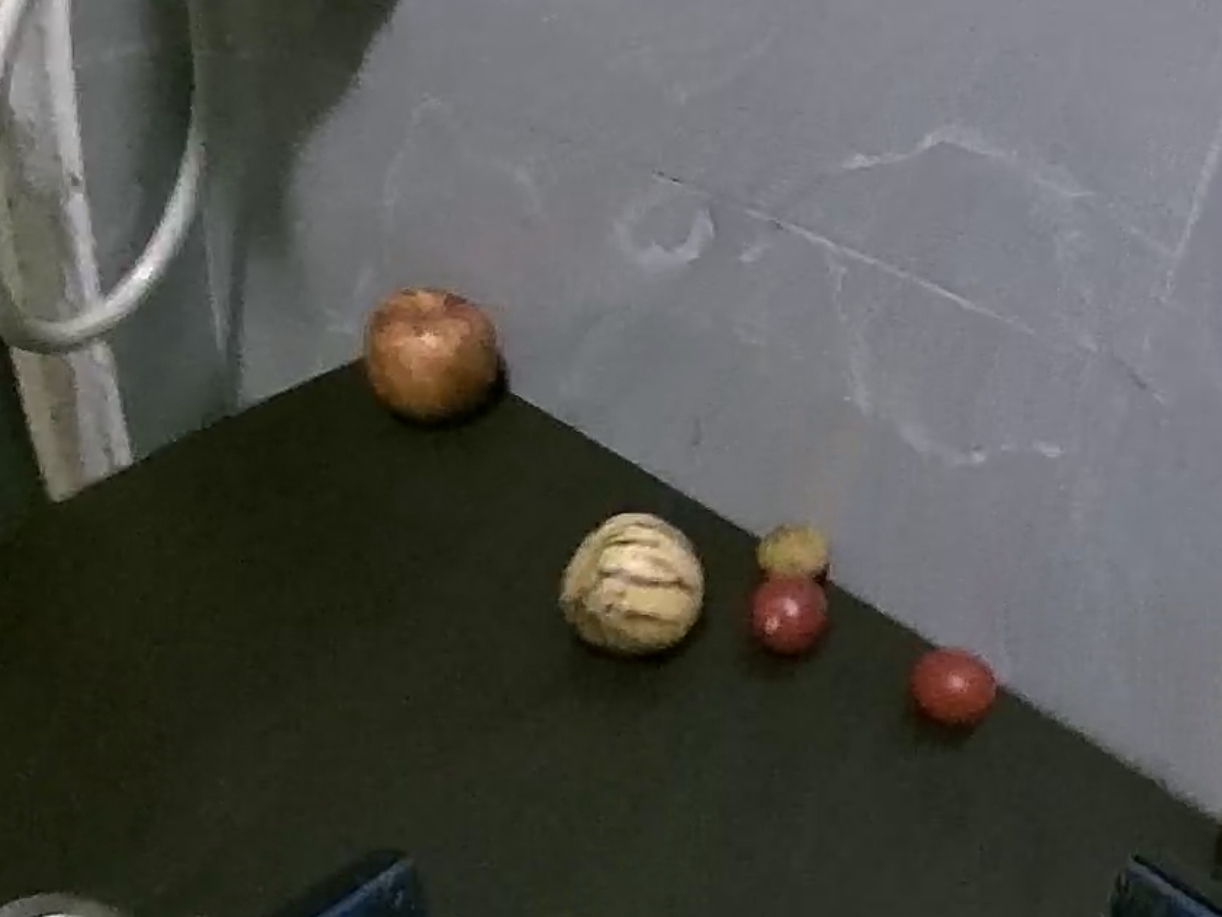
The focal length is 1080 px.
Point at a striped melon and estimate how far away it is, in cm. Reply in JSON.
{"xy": [631, 580], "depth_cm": 38.0}
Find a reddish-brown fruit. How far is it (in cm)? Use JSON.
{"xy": [785, 612], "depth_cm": 40.9}
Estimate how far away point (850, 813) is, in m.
0.375
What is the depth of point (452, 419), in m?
0.504
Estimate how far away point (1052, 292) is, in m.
0.345
